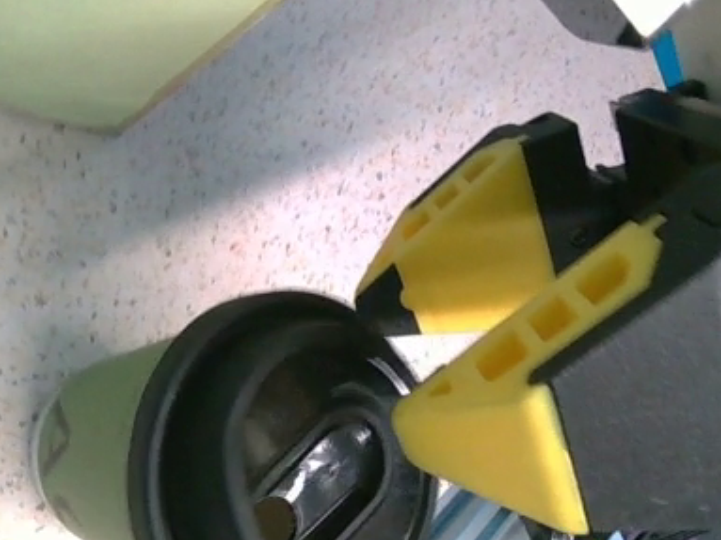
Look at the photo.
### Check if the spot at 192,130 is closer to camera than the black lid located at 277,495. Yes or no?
no

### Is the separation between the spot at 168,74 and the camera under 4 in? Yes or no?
no

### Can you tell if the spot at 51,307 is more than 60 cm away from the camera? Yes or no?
no

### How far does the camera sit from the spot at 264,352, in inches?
~6.3 in

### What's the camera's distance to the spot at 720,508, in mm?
~139 mm

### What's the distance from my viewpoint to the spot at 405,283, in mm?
~206 mm

